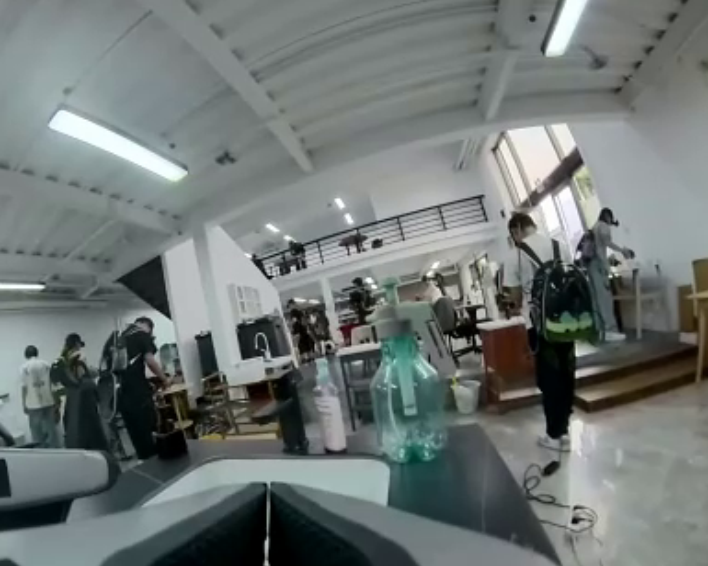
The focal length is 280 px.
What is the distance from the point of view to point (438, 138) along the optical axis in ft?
9.414

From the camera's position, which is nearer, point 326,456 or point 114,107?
point 326,456

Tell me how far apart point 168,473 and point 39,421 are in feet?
13.052

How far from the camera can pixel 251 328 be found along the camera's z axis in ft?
10.215

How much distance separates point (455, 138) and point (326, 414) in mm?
3189

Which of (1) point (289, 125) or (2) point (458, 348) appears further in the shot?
(2) point (458, 348)

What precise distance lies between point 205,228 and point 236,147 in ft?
3.747

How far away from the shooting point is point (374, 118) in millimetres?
2732

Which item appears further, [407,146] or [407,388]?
[407,146]

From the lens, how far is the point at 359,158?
2.905 m

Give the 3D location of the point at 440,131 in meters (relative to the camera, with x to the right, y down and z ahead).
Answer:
(0.909, -1.517, 2.806)

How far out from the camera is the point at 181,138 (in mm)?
2025

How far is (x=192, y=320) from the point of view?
352.1 centimetres

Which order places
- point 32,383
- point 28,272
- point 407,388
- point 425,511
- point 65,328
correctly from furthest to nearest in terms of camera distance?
point 65,328, point 28,272, point 32,383, point 407,388, point 425,511

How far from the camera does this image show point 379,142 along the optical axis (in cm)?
287.8

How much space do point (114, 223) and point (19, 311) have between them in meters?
2.562

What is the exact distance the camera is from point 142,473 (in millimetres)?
412

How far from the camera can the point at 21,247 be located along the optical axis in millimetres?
1898

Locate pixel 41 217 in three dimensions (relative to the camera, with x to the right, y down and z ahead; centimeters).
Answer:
(-315.4, -94.4, 179.5)

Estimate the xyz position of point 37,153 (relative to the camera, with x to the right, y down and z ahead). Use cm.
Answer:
(-228.3, -122.8, 124.6)

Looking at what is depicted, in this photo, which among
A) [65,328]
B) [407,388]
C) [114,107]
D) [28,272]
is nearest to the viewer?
[407,388]

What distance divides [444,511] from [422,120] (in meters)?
3.247

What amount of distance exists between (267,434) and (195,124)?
9.275ft
